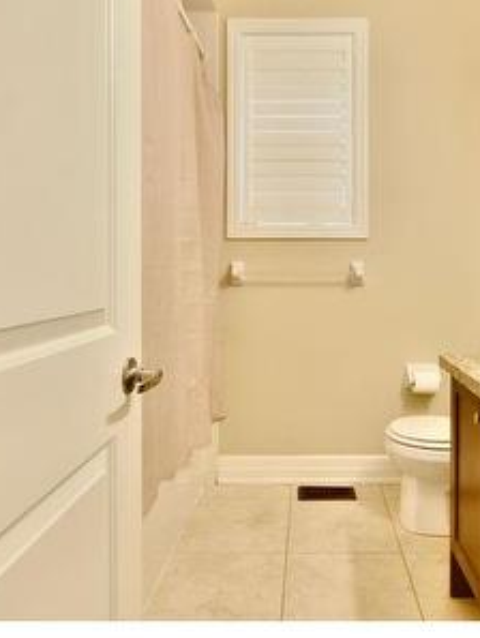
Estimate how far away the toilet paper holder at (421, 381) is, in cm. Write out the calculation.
Edge pixels: (404, 379), (442, 379)
Real size ≈ 17.6 cm
Size in pixels = 442 - 404 = 38 px
Focal length ≈ 510 px
Depth = focal length * real size / size in pixels = 510 * 17.6 / 38 = 236.2 cm
